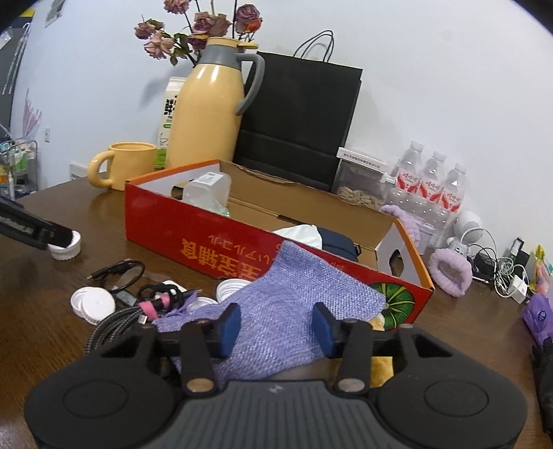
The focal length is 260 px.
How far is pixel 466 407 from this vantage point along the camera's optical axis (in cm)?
3.8

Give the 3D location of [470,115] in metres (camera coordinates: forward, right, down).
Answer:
(0.442, 0.487, -0.337)

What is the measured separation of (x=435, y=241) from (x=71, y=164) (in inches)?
61.17

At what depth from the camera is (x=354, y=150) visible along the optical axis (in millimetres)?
569

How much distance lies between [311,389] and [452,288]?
42.1 centimetres

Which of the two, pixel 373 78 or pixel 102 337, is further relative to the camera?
pixel 373 78

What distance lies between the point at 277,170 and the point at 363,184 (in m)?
0.191

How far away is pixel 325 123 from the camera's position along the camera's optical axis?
1.577ft

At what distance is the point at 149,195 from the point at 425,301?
28.3cm

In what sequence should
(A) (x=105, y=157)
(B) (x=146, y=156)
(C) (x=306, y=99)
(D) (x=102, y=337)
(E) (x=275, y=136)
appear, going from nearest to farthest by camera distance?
(D) (x=102, y=337) < (A) (x=105, y=157) < (B) (x=146, y=156) < (C) (x=306, y=99) < (E) (x=275, y=136)

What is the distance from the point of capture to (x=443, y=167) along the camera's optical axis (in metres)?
0.502

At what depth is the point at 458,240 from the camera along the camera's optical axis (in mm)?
531

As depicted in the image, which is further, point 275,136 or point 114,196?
point 275,136

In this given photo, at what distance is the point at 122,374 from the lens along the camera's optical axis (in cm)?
5.3

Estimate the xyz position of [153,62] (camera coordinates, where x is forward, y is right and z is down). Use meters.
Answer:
(0.640, -0.432, -0.651)

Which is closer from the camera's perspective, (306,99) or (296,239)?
(296,239)

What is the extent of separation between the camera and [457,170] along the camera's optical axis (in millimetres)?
489

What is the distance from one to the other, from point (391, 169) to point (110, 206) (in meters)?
0.608

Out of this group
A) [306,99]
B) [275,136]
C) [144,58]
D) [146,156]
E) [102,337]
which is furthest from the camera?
[144,58]

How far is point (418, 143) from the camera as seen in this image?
0.499 m

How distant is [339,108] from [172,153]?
13.57 inches

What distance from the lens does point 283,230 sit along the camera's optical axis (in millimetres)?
349

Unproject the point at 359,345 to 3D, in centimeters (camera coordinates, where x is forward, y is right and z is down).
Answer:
(7.8, 2.7, 3.2)
